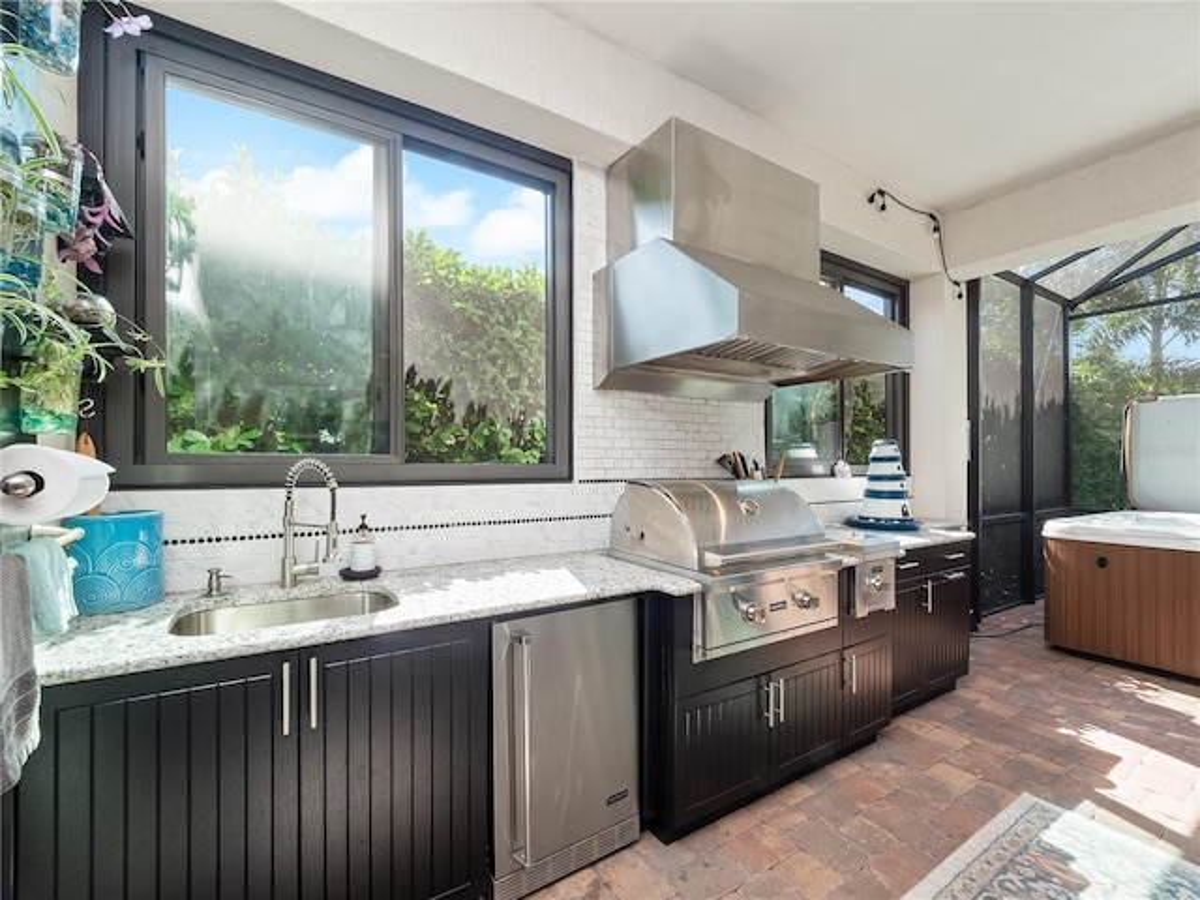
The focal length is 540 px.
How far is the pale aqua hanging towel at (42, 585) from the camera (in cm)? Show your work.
Edge pixels: (21, 539), (59, 636)
Physical span ≈ 21.7 cm
Apparent span = √((59 − 21)² + (636 − 539)²) = 104 px
Depth = focal length × physical span ÷ apparent span = 540 × 21.7 ÷ 104 = 112.7 cm
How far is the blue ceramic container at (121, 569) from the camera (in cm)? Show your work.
Edge pixels: (115, 511), (115, 612)
Physical span ≈ 27.4 cm
Apparent span = 612 − 511 = 101 px
Depth = focal length × physical span ÷ apparent span = 540 × 27.4 ÷ 101 = 146.5 cm
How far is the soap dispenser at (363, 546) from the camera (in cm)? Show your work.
Edge pixels: (363, 514), (363, 572)
Physical span ≈ 20.1 cm
Apparent span = 572 − 514 = 58 px
Depth = focal length × physical span ÷ apparent span = 540 × 20.1 ÷ 58 = 187.1 cm
